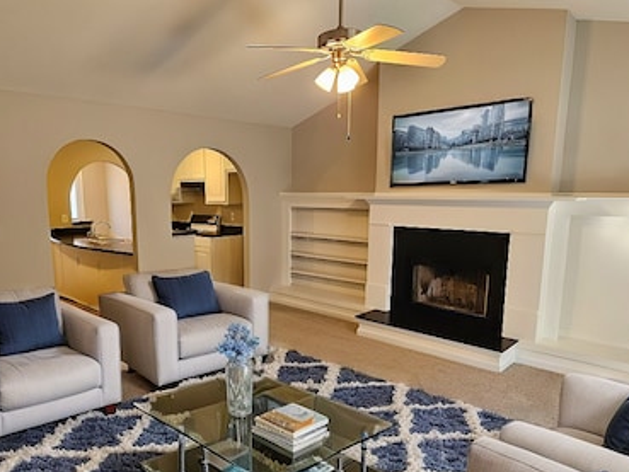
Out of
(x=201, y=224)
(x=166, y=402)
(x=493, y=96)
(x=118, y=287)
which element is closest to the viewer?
(x=166, y=402)

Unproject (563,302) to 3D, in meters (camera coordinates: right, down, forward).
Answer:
(2.07, 0.58, 4.30)

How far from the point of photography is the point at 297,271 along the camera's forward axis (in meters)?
6.46

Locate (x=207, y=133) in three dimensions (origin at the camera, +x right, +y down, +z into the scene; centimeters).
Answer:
(-120, -110, 534)

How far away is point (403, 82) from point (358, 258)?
79.7 inches

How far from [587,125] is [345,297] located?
294 centimetres

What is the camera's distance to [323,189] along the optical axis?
6108 mm

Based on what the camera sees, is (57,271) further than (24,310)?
Yes

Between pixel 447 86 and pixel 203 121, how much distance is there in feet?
8.15

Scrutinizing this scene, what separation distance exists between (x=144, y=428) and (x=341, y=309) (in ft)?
10.1

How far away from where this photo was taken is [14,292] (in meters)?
3.09

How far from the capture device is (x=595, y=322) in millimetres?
4170

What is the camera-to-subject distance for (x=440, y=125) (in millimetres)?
4670

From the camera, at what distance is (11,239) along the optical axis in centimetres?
391

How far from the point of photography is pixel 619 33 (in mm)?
3965

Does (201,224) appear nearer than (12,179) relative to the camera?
No

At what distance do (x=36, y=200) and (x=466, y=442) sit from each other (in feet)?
12.4

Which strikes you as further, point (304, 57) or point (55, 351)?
point (304, 57)

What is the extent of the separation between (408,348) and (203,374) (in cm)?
193

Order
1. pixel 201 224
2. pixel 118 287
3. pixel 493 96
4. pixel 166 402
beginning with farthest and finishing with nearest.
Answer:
pixel 201 224 > pixel 118 287 > pixel 493 96 > pixel 166 402

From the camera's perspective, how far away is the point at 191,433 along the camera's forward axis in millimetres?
2141

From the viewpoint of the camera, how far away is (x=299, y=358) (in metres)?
4.10

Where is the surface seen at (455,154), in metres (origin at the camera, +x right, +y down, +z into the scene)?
(1.25, -0.72, 4.59)
